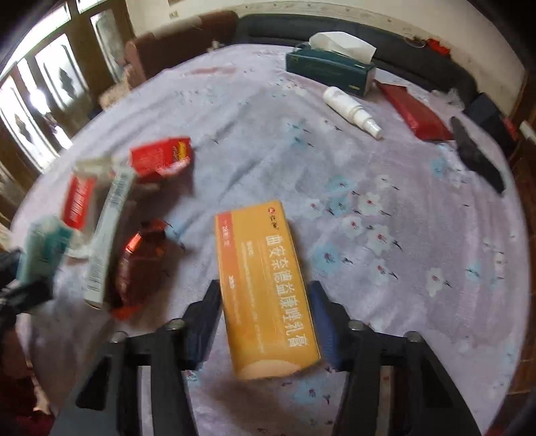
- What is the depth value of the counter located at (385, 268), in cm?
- 13.2 centimetres
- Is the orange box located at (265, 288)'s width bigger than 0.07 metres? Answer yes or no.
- no
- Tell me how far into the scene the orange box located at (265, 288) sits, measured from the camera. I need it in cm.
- 10.9 centimetres
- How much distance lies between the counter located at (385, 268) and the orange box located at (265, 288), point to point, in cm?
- 9.2 centimetres
